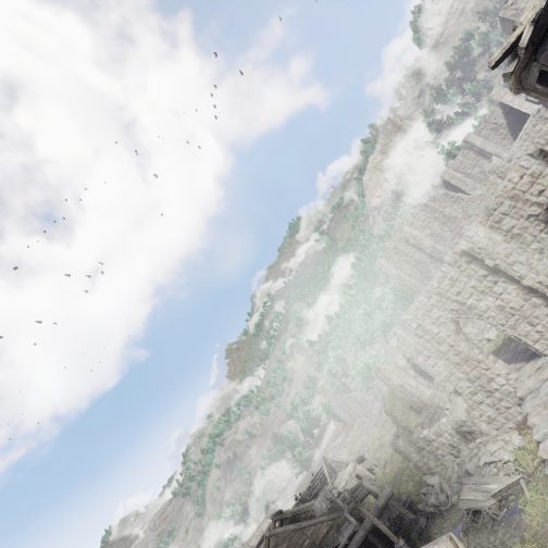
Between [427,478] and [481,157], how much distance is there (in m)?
34.5

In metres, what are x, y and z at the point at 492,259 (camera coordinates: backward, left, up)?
(-16.29, -9.96, 0.69)

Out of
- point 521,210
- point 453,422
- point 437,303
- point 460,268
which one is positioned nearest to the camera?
point 521,210

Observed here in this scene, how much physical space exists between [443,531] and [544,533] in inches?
301

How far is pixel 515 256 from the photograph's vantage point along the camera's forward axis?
15699mm

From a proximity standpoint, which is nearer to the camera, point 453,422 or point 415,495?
point 453,422

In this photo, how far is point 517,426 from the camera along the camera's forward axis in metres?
18.7

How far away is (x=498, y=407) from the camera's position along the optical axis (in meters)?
18.9

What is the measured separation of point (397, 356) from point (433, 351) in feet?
34.7

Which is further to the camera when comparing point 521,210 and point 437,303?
point 437,303

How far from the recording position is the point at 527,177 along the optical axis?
580 inches

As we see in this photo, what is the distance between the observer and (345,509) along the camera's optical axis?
80.7 feet

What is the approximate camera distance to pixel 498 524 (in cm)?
1531

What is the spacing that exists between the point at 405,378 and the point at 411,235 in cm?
1691

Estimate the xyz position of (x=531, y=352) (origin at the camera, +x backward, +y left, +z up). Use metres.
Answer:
(-18.96, -13.55, -4.13)

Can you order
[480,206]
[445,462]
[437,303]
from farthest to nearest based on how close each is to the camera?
[480,206] > [445,462] > [437,303]

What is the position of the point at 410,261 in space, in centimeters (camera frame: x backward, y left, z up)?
(-3946, -1522, 145)

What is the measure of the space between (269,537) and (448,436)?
13.4 metres

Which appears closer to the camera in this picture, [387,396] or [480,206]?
[480,206]

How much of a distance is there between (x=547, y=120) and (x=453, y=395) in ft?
78.2

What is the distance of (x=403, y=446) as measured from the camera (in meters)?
23.2

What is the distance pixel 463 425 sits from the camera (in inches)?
783

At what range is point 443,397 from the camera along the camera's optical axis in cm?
2654
